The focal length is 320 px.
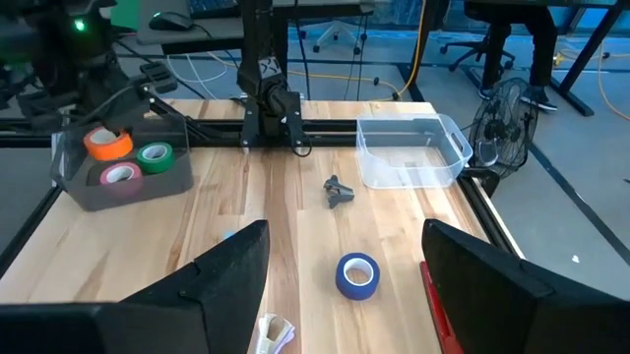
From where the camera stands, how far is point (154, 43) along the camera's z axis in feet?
2.977

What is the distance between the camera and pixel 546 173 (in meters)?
2.089

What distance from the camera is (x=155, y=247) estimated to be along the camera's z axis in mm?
482

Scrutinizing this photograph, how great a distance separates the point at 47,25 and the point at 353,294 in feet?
1.581

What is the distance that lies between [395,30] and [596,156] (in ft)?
7.756

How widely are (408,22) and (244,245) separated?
4.068 metres

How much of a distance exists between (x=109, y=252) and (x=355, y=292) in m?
0.368

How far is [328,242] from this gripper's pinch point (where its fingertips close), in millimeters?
409

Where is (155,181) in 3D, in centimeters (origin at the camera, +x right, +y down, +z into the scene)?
(-27.4, 0.5, 52.5)

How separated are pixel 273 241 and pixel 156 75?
0.299m

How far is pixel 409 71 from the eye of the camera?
2.750 metres

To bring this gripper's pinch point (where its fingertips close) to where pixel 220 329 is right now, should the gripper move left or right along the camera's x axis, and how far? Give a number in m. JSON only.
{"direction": "left", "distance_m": 0.031}

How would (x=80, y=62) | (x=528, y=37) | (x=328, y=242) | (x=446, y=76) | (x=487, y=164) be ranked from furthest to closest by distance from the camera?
(x=528, y=37), (x=446, y=76), (x=487, y=164), (x=328, y=242), (x=80, y=62)

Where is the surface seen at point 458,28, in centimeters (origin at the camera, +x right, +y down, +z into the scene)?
(156.6, -170.6, 356.5)

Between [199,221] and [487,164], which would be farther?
[487,164]

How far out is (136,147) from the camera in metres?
0.619

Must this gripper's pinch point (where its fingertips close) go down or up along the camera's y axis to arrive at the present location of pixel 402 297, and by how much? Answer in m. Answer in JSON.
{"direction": "down", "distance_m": 0.151}

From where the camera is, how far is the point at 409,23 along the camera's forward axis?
11.796 ft

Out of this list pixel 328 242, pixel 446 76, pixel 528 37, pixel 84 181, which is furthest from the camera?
pixel 528 37

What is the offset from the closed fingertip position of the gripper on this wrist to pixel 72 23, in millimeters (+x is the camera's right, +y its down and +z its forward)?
(-280, -188, 233)

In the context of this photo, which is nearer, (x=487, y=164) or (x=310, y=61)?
(x=487, y=164)

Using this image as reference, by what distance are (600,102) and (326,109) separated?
3.329 meters

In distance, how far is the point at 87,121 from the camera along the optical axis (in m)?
0.403

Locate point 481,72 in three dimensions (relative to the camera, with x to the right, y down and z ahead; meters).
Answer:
(1.565, -1.028, 3.048)

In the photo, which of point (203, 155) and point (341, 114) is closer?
point (203, 155)

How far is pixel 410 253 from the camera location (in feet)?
1.655

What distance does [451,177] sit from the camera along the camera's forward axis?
603mm
